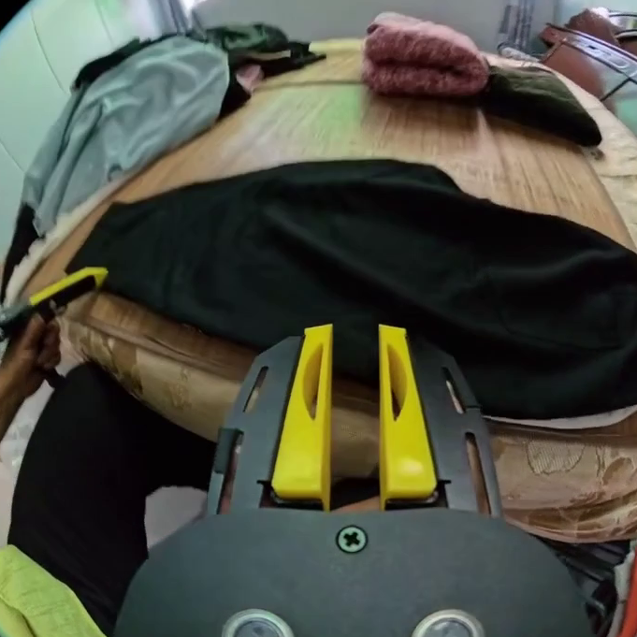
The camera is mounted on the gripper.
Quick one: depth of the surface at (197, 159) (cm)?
61.0 centimeters
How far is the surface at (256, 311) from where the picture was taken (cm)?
32.1 centimeters
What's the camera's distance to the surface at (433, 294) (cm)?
29.8 centimeters
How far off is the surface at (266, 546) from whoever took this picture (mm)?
41 millimeters
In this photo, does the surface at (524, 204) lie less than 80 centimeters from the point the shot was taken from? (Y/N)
Y
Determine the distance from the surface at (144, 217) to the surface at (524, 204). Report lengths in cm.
77.8 centimeters
